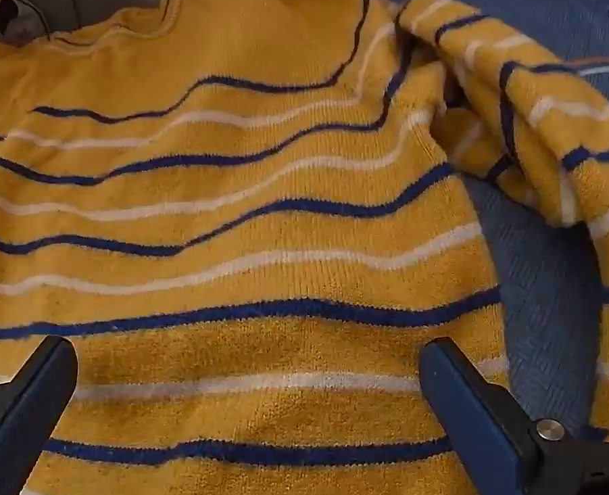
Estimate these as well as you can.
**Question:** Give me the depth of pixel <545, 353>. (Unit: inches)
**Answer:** 4.6

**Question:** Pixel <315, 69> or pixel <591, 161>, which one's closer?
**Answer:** pixel <591, 161>

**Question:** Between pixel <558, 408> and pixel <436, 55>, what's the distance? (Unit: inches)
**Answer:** 5.7

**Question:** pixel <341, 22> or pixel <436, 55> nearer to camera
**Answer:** pixel <436, 55>

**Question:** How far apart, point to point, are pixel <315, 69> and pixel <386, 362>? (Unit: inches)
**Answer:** 5.5

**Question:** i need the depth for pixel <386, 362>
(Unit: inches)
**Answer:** 4.4

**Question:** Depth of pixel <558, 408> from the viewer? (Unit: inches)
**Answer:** 4.2

